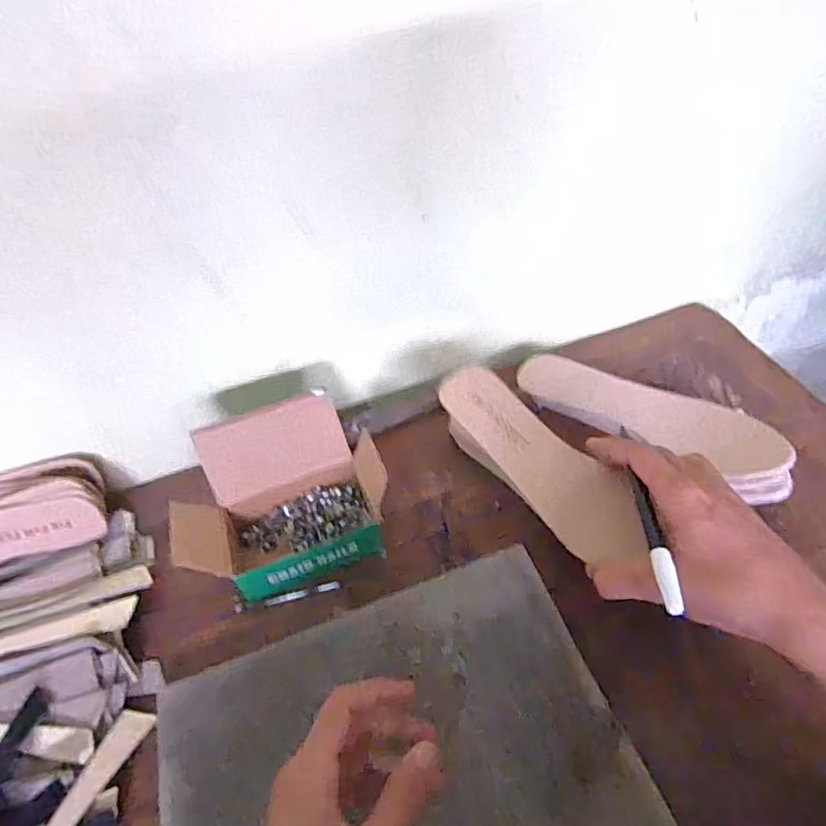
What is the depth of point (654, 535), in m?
0.34
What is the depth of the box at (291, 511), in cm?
45.9
